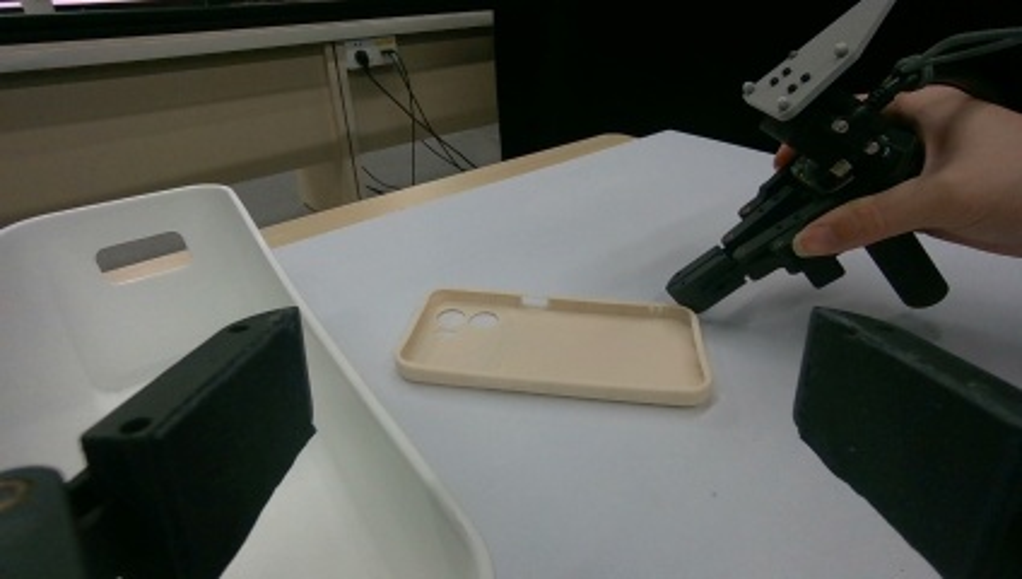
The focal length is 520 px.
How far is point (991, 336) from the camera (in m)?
0.31
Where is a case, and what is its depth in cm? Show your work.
Position in the image: (555, 346)
Opposite edges: (404, 336), (707, 358)
Span in pixels = √((707 - 404)² + (358 - 336)²) = 304 px
Actual span ≈ 17.3 cm
Distance from the camera = focal length × actual span / span in pixels = 520 × 17.3 / 304 = 29.6 cm
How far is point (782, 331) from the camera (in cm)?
32.1
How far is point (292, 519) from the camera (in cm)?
21.2
